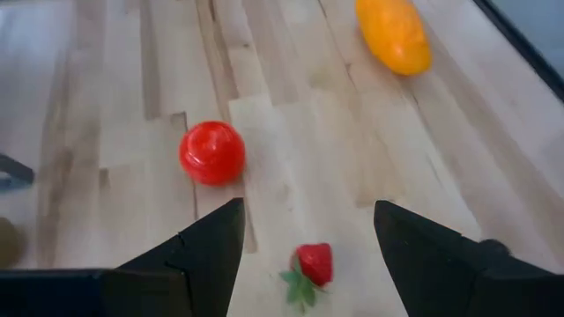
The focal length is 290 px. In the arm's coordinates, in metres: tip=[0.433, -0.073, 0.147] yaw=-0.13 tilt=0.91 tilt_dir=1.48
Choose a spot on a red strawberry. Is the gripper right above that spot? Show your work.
Red strawberry: at (313, 263)
Going straight down, the gripper lands at: (307, 266)
Gap right in the image ≈ 0.004 m
Gap up in the image ≈ 0.002 m
Image right, in the arm's axes = (cos(yaw), sin(yaw)) = (cos(-0.13), sin(-0.13)) = (0.992, -0.130)
Image up, in the arm's axes = (-sin(yaw), cos(yaw)) = (0.130, 0.992)
Move = gap right × image right + gap up × image up = 0.004 × (0.992, -0.130) + 0.002 × (0.130, 0.992) = (0.004, 0.001) m
Goal = tip + move = (0.433, -0.073) + (0.004, 0.001) = (0.437, -0.072) m
Distance to move = √(0.004² + 0.001²) = 0.004 m
Lined up (within 0.02 m)? 0.004 < 0.02, so yes
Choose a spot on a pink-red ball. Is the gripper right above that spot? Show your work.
Pink-red ball: at (212, 151)
Going straight down, the gripper lands at: (307, 266)
Gap right in the image ≈ -0.070 m
Gap up in the image ≈ 0.083 m
Image right, in the arm's axes = (cos(yaw), sin(yaw)) = (cos(-0.13), sin(-0.13)) = (0.992, -0.130)
Image up, in the arm's axes = (-sin(yaw), cos(yaw)) = (0.130, 0.992)
Move = gap right × image right + gap up × image up = -0.070 × (0.992, -0.130) + 0.083 × (0.130, 0.992) = (-0.059, 0.091) m
Goal = tip + move = (0.433, -0.073) + (-0.059, 0.091) = (0.374, 0.018) m
Distance to move = √((-0.059)² + 0.091²) = 0.108 m
Lined up (within 0.02 m)? 0.108 ≥ 0.02, so no
